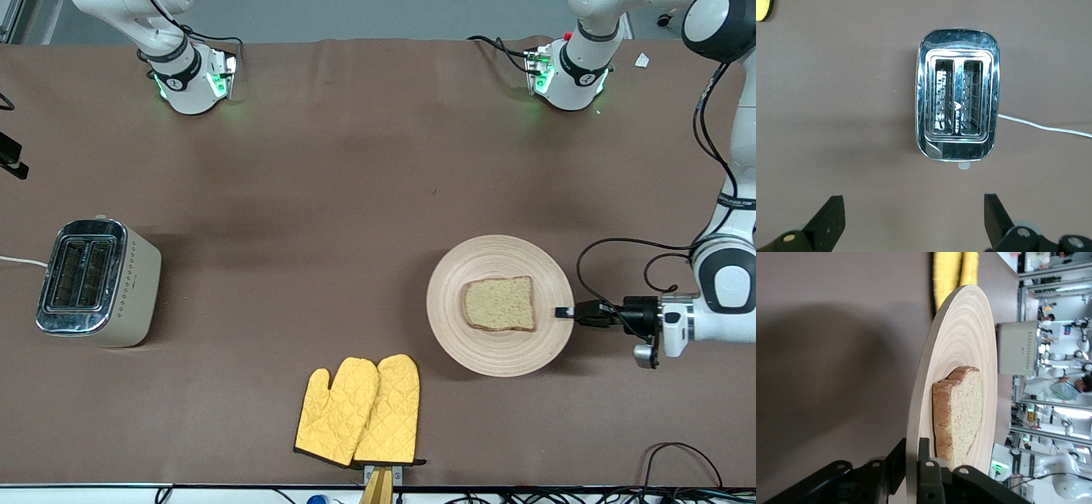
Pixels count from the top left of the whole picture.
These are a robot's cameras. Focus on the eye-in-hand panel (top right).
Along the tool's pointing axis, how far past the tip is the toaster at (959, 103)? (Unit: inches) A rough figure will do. 11in.
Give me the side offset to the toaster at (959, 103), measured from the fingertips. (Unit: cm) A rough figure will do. 7cm right.
